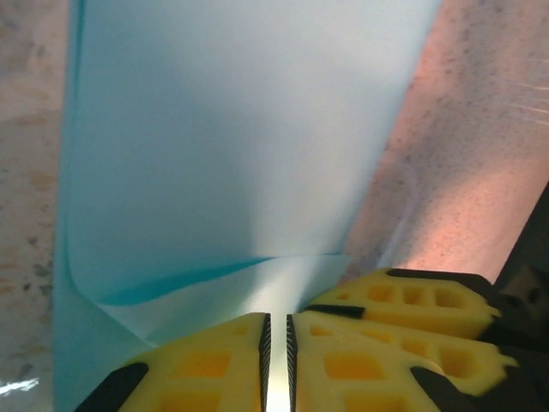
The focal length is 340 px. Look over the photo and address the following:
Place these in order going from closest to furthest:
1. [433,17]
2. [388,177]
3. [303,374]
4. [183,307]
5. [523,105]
[303,374], [183,307], [433,17], [388,177], [523,105]

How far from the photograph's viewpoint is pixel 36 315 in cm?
6.0

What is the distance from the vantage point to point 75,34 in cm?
4.8

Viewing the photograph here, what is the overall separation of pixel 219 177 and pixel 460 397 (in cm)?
6.1

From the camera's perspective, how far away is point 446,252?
247 millimetres

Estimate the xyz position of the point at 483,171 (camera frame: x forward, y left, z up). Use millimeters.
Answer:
(226, -143, 23)

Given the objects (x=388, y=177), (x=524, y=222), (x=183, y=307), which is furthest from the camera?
(x=524, y=222)

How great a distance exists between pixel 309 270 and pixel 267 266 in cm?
2.3

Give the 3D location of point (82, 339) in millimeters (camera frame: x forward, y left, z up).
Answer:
(68, 40, -28)

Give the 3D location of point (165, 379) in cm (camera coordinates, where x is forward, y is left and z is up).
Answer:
(5.9, 1.9, -3.1)

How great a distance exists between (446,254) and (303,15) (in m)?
0.228

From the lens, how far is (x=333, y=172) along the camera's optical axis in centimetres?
10.6

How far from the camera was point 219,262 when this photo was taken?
8.7cm

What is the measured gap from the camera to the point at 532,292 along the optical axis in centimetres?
12.5

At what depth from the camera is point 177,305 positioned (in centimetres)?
8.2

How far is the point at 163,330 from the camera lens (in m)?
0.083

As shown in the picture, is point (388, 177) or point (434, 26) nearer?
point (434, 26)

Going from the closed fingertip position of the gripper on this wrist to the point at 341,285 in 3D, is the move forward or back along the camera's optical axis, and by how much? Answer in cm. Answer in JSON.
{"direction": "forward", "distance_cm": 3.9}

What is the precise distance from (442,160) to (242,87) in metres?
0.132

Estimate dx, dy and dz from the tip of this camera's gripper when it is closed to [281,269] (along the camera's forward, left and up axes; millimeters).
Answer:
(14, -1, 14)

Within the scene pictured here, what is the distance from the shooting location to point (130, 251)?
6.8cm

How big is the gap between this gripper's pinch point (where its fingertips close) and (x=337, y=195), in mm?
47

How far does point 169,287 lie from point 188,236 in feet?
0.044

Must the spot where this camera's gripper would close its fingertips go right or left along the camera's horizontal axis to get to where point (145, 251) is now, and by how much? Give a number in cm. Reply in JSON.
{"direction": "left", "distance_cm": 2.9}

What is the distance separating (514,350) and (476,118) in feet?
0.410

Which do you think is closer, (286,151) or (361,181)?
(286,151)

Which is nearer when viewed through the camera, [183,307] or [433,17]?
[183,307]
